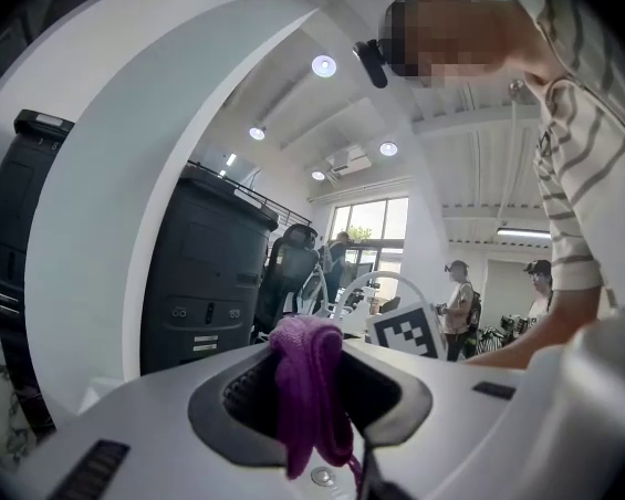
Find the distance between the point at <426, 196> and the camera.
7.3 feet
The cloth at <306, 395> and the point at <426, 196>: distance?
9.5 feet
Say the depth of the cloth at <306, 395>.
0.2 feet
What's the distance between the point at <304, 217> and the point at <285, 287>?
20.4 feet
